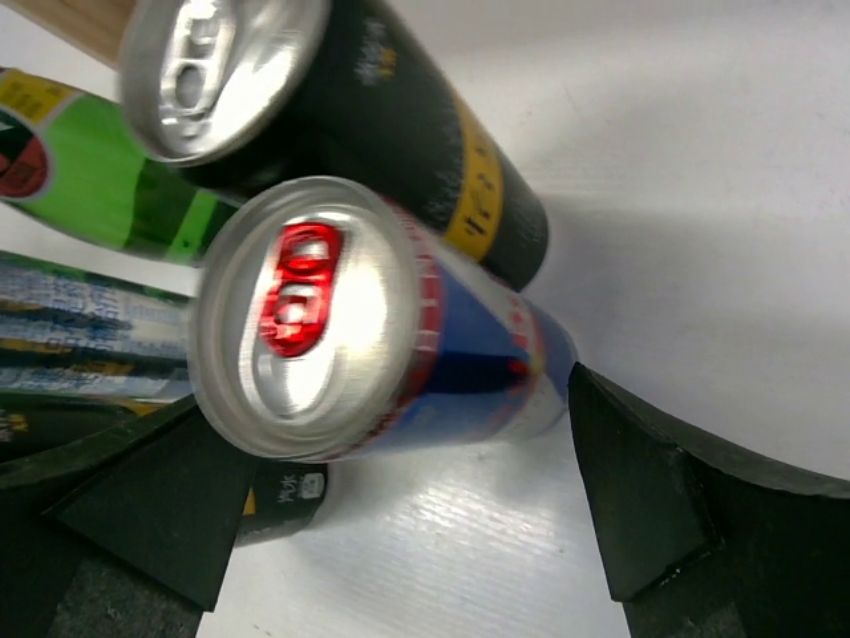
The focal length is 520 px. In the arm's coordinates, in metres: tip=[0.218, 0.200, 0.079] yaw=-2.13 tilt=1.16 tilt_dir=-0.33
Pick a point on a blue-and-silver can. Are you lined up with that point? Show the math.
Blue-and-silver can: pixel (347, 320)
Spot straight below the gripper: (417, 381)
Offset right in the image ≈ 0.017 m (measured in the arm's xy plane; from this camera angle, the point appears left of the landing spot)
Offset up in the image ≈ 0.005 m
Image right, in the arm's axes = (cos(yaw), sin(yaw)) = (cos(-2.13), sin(-2.13)) = (-0.531, -0.848)
Image up, in the arm's axes = (-sin(yaw), cos(yaw)) = (0.848, -0.531)
Move = offset right · image right + offset up · image up = 0.017 · (-0.531, -0.848) + 0.005 · (0.848, -0.531) = (-0.005, -0.017) m
New position = tip + move = (0.218, 0.200) + (-0.005, -0.017) = (0.213, 0.183) m
Length of the move = √((-0.005)² + (-0.017)²) = 0.018 m
Lined up (within 0.02 m)? 0.018 < 0.02, so yes
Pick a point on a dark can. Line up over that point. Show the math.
Dark can: pixel (400, 148)
Spot straight below the gripper: (417, 381)
Offset right in the image ≈ 0.016 m (measured in the arm's xy plane; from this camera angle, the point appears left of the landing spot)
Offset up in the image ≈ 0.050 m
Image right, in the arm's axes = (cos(yaw), sin(yaw)) = (cos(-2.13), sin(-2.13)) = (-0.531, -0.848)
Image up, in the arm's axes = (-sin(yaw), cos(yaw)) = (0.848, -0.531)
Move = offset right · image right + offset up · image up = 0.016 · (-0.531, -0.848) + 0.050 · (0.848, -0.531) = (0.034, -0.040) m
New position = tip + move = (0.218, 0.200) + (0.034, -0.040) = (0.252, 0.160) m
Length of the move = √(0.034² + (-0.040)²) = 0.052 m
Already lined up (within 0.02 m)? 0.052 ≥ 0.02, so no
